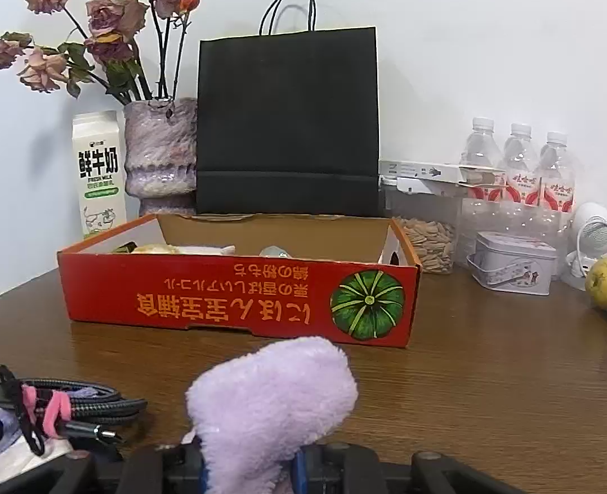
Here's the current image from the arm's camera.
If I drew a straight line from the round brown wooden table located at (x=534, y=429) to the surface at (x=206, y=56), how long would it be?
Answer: Approximately 581 millimetres
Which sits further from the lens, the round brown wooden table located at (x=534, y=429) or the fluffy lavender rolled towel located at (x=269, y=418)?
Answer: The round brown wooden table
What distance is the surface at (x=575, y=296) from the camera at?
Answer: Approximately 504 millimetres
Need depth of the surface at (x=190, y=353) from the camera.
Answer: Approximately 316 millimetres
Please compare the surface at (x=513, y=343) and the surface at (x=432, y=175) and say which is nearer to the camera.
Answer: The surface at (x=513, y=343)
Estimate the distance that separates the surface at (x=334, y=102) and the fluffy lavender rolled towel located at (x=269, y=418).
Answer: Approximately 482 millimetres
